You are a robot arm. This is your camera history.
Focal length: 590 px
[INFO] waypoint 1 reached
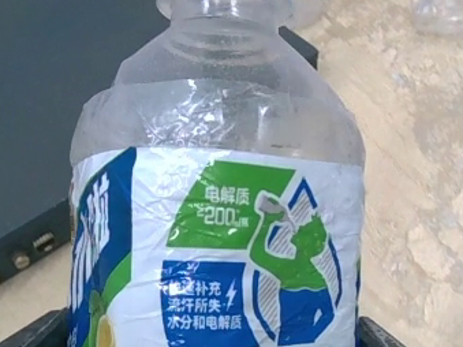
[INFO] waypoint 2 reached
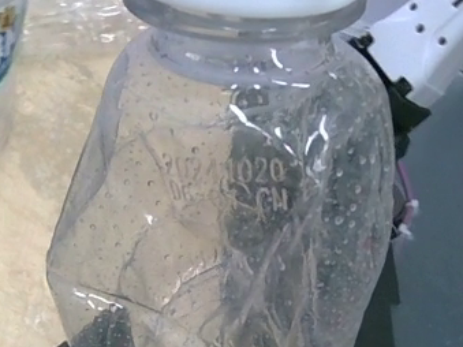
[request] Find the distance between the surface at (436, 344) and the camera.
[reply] 499 millimeters.
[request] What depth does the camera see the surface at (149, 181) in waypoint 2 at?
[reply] 81 millimeters.
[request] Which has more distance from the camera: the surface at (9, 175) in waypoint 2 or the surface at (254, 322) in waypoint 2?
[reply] The surface at (9, 175) in waypoint 2.
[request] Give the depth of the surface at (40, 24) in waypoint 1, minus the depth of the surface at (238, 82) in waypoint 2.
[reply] 446 millimeters.
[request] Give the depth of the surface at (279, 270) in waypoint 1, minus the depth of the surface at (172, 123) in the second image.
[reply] 27 millimeters.
